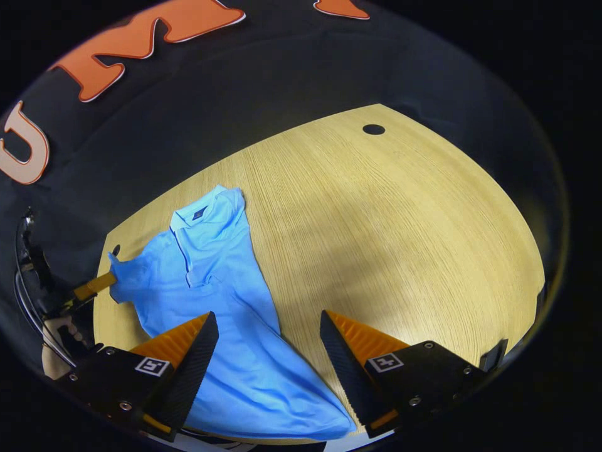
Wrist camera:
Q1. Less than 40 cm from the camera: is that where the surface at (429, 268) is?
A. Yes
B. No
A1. A

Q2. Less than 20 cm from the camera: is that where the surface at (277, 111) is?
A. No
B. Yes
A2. A

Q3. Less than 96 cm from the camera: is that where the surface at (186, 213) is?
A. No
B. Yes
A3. B

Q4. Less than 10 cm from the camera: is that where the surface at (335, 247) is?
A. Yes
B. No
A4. B

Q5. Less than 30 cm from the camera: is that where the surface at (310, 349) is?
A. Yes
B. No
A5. A

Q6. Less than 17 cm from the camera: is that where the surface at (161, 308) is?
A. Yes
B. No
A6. B

